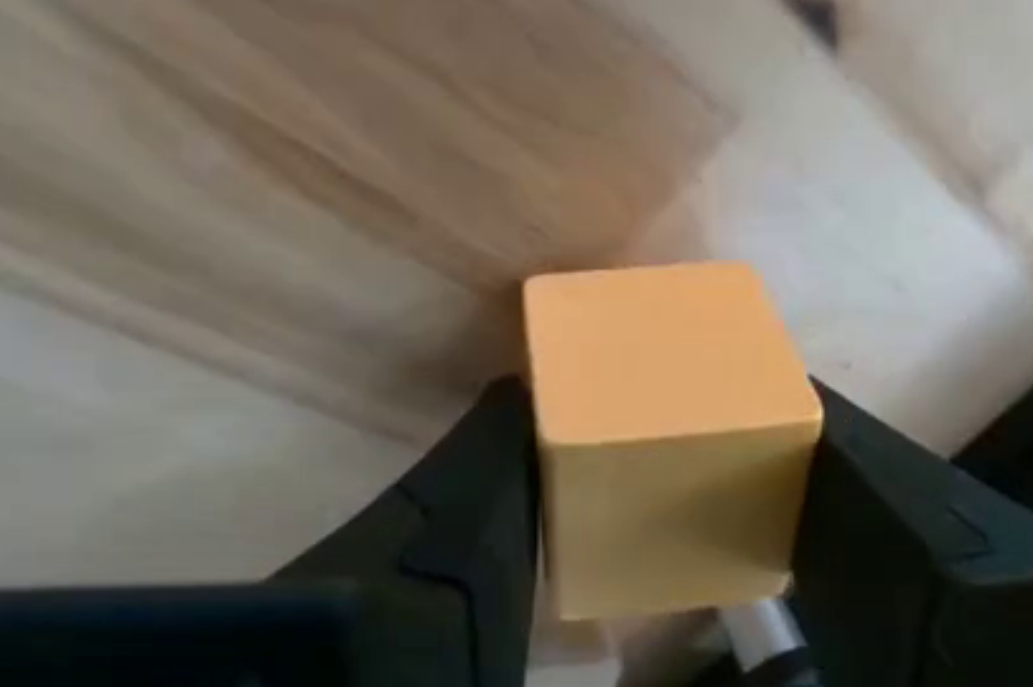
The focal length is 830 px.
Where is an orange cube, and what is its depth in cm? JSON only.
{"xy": [667, 423], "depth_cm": 8.8}
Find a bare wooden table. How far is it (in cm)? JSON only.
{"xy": [128, 115], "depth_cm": 8.4}
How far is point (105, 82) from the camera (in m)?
0.082
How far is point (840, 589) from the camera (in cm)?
7.8
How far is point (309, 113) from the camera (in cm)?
8.9
